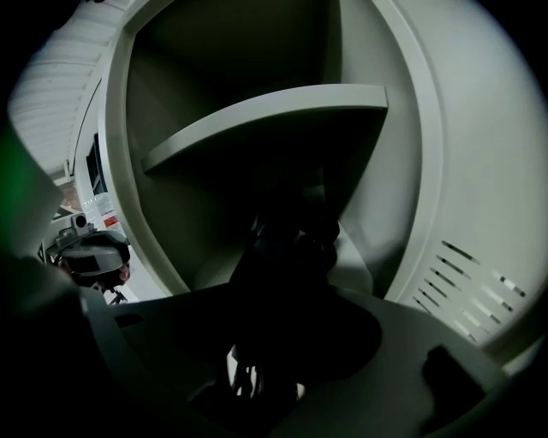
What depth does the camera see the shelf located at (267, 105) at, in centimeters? ~8.3 centimeters
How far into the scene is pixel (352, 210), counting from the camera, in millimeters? ~209 millimeters
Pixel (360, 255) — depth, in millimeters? ~185 millimeters
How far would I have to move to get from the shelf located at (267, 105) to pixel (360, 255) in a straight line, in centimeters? ~23.2 centimeters
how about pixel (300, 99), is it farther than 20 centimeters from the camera no
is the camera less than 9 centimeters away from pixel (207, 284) no
